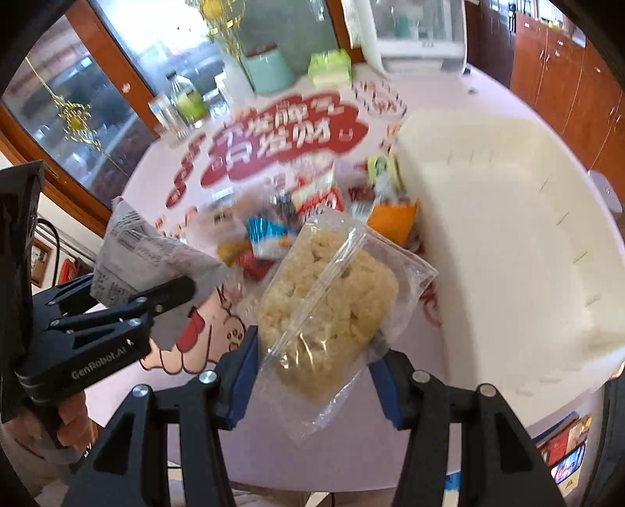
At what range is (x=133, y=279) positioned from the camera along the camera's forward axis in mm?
118

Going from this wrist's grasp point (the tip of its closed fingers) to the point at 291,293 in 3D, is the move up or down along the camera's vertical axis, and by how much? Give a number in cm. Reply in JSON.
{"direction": "up", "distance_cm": 2.6}

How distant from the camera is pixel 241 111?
0.50 meters

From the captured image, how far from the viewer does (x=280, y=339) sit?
10.1 cm

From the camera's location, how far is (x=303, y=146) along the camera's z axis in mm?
363

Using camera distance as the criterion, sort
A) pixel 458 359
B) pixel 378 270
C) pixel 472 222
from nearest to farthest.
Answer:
pixel 378 270 < pixel 458 359 < pixel 472 222

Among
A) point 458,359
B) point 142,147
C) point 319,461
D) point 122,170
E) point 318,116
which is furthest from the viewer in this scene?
point 142,147

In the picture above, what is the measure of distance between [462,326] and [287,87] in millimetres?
659

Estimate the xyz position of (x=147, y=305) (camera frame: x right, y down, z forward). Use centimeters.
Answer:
(-9.2, 2.0, 10.8)

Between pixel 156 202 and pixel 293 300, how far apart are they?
49.4 centimetres

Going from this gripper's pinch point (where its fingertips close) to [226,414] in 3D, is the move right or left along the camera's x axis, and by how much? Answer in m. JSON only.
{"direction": "left", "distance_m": 0.028}

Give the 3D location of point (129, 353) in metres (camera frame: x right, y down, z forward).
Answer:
(-0.083, 0.038, 0.079)

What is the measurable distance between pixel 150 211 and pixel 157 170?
171mm

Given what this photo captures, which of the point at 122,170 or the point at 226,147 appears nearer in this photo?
the point at 226,147

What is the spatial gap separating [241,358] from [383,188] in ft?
0.76

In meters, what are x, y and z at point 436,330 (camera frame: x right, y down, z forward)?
(0.119, 0.060, 0.204)

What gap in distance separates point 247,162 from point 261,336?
368mm

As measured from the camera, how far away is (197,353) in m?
0.26

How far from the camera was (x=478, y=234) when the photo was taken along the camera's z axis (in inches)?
8.91

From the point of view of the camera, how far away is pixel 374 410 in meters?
0.19

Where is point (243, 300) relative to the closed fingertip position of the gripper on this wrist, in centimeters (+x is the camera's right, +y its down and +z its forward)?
(-8.2, 0.1, 14.0)

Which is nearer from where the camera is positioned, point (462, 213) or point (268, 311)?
point (268, 311)

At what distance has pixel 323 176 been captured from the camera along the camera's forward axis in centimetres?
23.4

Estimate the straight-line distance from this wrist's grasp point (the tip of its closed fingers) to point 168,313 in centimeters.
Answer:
10.4

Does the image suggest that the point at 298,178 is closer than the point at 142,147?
Yes

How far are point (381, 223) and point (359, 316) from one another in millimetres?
145

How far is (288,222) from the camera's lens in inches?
11.62
